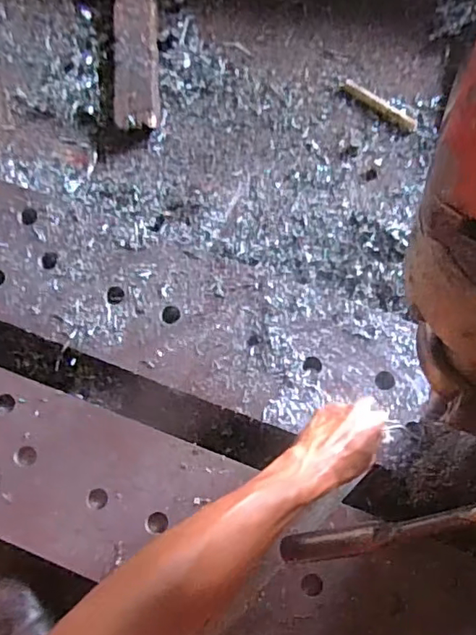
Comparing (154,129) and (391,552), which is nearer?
(391,552)

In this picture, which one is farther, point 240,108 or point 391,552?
point 240,108

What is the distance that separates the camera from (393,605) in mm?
571

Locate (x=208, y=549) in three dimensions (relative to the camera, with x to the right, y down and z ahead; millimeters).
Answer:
(-20, 164, 359)

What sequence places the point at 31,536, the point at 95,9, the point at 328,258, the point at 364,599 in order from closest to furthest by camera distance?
the point at 364,599
the point at 31,536
the point at 328,258
the point at 95,9

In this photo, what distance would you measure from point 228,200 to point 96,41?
0.389 meters

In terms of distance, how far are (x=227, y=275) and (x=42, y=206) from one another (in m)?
0.273

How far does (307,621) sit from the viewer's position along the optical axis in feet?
1.859

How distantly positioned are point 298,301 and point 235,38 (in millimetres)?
550

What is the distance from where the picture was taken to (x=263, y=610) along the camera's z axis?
568 millimetres

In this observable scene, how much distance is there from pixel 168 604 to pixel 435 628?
40.6 centimetres

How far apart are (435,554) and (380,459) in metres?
0.131

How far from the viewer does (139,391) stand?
747mm

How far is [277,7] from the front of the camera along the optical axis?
1.099m

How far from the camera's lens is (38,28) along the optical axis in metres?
1.101

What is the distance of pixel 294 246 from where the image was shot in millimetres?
882

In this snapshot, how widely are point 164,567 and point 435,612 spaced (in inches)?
15.82

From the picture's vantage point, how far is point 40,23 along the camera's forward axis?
1.104 meters

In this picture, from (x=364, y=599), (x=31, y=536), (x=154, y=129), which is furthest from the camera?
(x=154, y=129)

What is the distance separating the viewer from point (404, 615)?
565 millimetres

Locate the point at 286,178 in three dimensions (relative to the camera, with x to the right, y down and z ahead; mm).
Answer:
(83, -201, 948)

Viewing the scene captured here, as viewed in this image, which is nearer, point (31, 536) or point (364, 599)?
point (364, 599)

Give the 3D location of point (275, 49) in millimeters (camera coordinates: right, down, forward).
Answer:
(73, -424, 1064)
